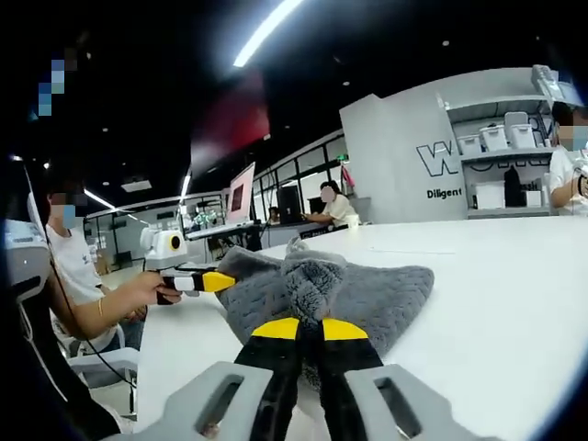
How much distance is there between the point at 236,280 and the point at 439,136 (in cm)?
288.1

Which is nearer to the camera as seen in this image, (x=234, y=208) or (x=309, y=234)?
(x=234, y=208)

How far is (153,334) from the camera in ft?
0.624

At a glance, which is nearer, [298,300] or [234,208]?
[298,300]

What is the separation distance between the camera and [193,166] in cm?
93.4

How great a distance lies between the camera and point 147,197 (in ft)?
14.704

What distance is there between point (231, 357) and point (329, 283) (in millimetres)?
141

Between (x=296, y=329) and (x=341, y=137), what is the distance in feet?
13.766

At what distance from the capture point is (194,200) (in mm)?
5261

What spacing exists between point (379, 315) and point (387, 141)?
2.836 m

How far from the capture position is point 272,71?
70.35 inches

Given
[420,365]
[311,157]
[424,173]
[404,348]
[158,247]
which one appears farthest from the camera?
[311,157]

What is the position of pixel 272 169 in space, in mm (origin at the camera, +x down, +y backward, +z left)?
(-1788, -5465, 940)

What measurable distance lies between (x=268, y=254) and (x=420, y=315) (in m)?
0.592

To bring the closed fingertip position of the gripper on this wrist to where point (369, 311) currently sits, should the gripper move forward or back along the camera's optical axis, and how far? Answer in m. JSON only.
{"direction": "forward", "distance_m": 0.061}

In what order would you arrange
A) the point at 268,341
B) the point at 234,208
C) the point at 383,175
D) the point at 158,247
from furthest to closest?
the point at 383,175, the point at 234,208, the point at 158,247, the point at 268,341

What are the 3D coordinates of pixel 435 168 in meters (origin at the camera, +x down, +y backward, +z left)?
(-0.835, -2.092, -1.776)

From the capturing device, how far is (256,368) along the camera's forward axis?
0.056 m

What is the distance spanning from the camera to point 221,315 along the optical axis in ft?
0.863

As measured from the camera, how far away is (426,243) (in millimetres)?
492

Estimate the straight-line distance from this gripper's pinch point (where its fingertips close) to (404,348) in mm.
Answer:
97

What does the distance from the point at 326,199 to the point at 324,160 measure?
2032mm

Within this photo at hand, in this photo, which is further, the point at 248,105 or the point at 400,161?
the point at 400,161

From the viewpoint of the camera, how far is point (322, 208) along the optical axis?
366.2 centimetres

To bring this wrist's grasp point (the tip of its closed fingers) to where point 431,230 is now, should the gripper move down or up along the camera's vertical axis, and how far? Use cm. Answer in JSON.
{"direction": "up", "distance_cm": 5.6}

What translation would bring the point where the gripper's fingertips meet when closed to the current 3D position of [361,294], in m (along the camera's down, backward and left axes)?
(0.027, -0.105, -0.062)

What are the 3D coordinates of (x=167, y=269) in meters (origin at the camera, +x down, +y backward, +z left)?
(0.065, -0.258, 0.226)
